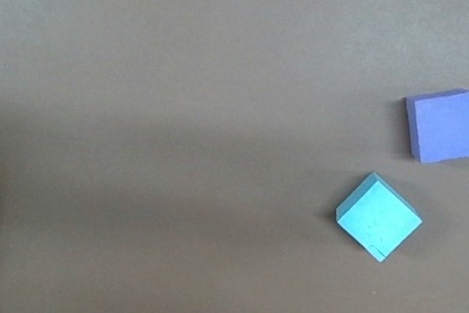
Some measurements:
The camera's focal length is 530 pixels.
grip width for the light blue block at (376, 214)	7.0 centimeters
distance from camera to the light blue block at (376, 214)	51.7 centimeters
